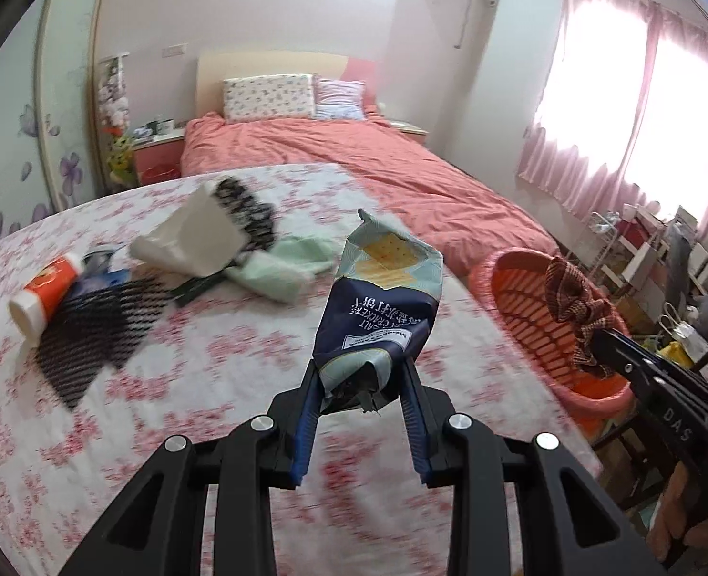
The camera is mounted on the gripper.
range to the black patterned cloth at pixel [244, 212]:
25 cm.
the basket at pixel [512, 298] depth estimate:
45 cm.
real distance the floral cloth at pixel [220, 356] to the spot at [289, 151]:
137 cm.
